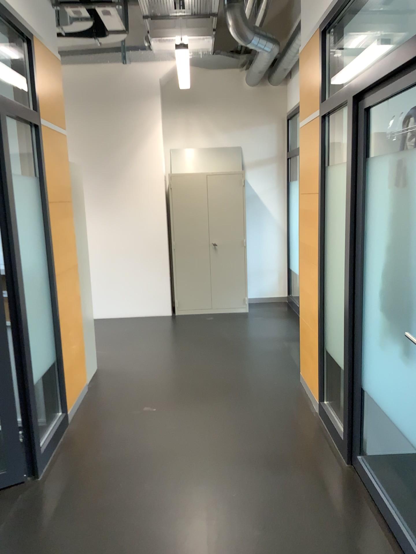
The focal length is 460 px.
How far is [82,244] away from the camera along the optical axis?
402 cm

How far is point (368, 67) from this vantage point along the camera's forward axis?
2.02 metres

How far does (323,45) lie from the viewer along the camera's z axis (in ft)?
9.55

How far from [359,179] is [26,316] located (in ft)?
6.41

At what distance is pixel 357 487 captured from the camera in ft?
8.21

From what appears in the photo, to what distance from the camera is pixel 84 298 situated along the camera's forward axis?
401cm

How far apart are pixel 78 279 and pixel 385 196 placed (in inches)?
101

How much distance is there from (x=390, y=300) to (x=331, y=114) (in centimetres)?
139

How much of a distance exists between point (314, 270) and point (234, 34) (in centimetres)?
259

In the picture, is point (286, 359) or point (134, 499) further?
point (286, 359)

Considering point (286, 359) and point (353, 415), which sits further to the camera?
point (286, 359)

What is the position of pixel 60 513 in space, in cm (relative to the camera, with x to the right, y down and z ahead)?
(-75, 123, 236)

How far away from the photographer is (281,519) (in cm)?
227

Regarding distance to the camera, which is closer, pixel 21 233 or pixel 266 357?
pixel 21 233

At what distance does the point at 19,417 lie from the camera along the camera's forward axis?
258cm

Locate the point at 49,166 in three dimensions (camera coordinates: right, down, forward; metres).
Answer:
(-1.05, -0.70, 3.09)

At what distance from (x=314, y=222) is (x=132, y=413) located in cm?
192

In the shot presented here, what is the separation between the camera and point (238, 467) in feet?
8.87

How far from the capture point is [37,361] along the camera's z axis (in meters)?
2.90

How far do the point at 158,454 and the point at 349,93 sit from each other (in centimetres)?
234

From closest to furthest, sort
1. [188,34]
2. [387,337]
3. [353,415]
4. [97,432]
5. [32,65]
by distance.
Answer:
1. [387,337]
2. [353,415]
3. [32,65]
4. [97,432]
5. [188,34]

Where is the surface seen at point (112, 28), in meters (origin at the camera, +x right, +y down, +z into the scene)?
(-0.80, -2.06, 3.92)

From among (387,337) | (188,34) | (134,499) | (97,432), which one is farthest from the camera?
(188,34)
